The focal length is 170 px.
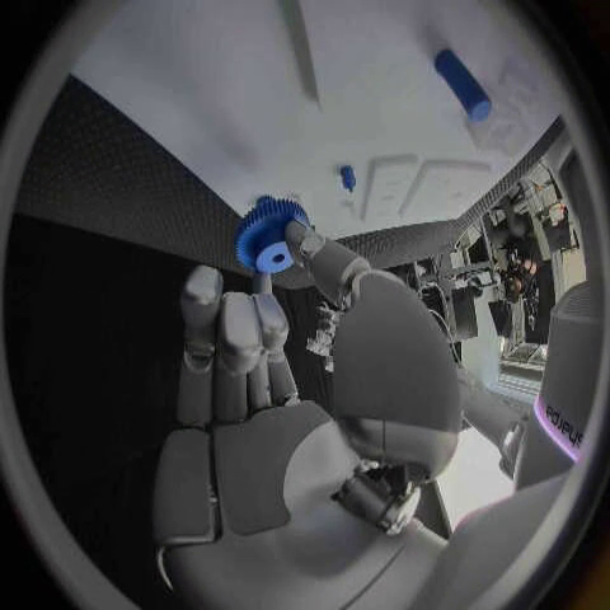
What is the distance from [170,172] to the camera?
0.110 meters

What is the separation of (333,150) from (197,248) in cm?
24.1

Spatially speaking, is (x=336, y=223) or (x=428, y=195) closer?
(x=428, y=195)

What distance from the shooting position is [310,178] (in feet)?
0.524

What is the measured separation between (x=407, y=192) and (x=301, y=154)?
14.6 centimetres

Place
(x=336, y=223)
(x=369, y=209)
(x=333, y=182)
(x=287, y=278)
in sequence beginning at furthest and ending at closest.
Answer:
(x=287, y=278) > (x=336, y=223) > (x=369, y=209) > (x=333, y=182)

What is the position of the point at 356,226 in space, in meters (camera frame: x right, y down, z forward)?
(0.099, -0.109, 0.281)

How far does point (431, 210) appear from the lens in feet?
0.737

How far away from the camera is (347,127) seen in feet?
0.346

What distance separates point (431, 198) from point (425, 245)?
289 mm

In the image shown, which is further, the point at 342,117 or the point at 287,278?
the point at 287,278

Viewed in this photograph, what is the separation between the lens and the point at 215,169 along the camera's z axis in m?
0.124

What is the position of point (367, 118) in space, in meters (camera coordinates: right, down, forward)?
(0.052, -0.114, 0.096)

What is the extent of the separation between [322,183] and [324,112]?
0.077 m

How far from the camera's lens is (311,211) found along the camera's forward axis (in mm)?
220

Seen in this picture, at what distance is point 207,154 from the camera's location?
10.7cm

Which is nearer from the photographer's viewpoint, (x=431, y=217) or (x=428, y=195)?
(x=428, y=195)

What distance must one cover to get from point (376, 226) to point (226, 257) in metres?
0.291

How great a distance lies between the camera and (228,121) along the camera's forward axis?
0.087 meters

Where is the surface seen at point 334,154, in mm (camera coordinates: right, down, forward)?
(31, -109, 132)

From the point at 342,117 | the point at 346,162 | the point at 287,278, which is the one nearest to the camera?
the point at 342,117

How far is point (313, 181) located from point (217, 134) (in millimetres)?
102

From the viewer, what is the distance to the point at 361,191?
7.31 inches
